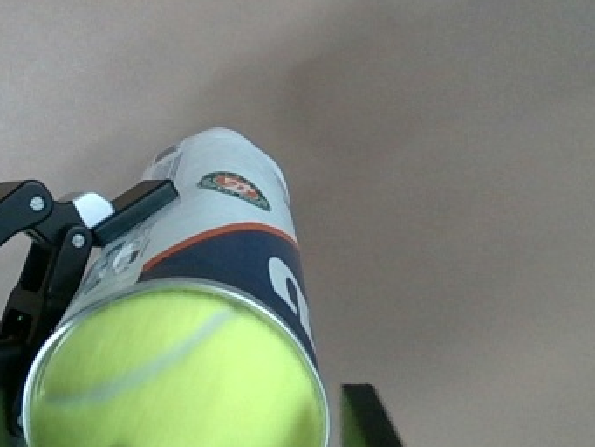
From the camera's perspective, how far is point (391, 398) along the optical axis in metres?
0.50

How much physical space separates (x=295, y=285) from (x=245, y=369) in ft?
0.12

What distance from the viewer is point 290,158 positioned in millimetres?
429

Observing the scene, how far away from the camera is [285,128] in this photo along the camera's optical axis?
42.1cm

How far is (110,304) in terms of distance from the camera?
0.477ft

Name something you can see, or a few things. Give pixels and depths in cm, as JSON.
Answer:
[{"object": "yellow tennis ball", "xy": [178, 440], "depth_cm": 14.4}]

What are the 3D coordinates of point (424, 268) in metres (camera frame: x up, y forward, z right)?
(-0.028, 0.452, 0.081)

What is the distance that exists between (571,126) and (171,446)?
33.2cm

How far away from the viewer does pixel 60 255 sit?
0.22 meters

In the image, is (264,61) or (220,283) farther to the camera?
(264,61)

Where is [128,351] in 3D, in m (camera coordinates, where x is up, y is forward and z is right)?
(-0.028, 0.145, -0.037)

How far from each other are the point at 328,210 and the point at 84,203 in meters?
0.24

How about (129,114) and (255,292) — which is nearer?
(255,292)

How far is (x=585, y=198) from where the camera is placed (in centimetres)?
42.0

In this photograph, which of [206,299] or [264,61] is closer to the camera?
[206,299]

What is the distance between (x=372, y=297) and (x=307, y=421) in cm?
31.7

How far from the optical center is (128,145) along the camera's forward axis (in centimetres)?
43.5

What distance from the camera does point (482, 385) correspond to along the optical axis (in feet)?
1.59
